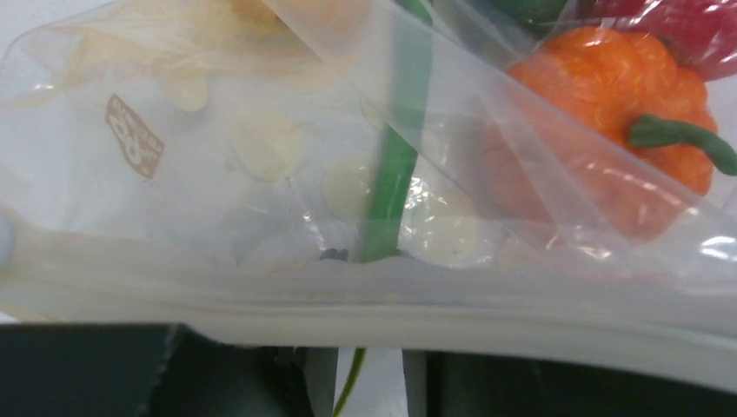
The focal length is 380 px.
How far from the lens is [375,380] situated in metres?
0.150

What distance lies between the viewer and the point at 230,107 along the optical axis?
15.7cm

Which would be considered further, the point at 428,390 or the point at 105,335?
the point at 428,390

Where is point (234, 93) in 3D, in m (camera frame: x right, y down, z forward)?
(-0.056, -0.051, 0.159)

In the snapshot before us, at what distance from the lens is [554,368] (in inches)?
1.24

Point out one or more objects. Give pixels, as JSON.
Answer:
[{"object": "zip strip", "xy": [374, 304]}, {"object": "bean", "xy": [395, 166]}]

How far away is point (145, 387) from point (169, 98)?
0.508 ft

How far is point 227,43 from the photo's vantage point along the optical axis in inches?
6.36

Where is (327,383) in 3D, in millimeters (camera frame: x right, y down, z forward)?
(-10, 40, 90)

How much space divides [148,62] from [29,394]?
16.2cm

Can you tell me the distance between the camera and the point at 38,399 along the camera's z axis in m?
0.031

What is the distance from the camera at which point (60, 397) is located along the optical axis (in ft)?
0.101

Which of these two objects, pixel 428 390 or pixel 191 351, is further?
pixel 428 390

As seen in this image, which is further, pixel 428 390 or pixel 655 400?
pixel 428 390

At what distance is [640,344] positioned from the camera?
3.3cm

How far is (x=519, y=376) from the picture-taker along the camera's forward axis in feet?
0.106

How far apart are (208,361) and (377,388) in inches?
5.08

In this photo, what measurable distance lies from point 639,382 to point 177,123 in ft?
0.551
